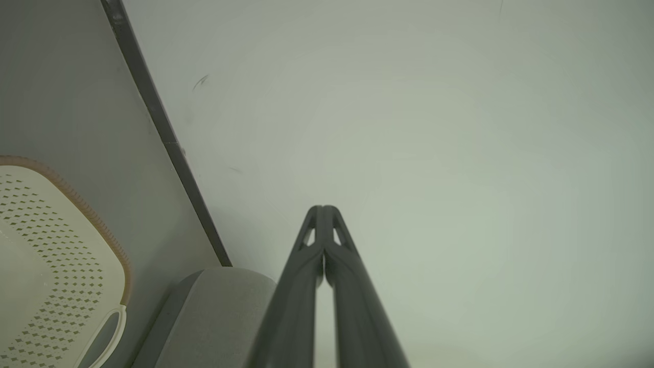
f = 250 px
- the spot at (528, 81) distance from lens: 397 mm
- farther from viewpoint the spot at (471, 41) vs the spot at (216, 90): the spot at (216, 90)
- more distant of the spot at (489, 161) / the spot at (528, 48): the spot at (489, 161)
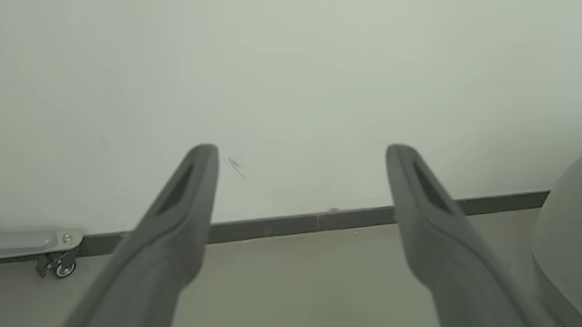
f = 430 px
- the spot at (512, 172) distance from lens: 958 mm
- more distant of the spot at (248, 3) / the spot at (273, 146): the spot at (273, 146)
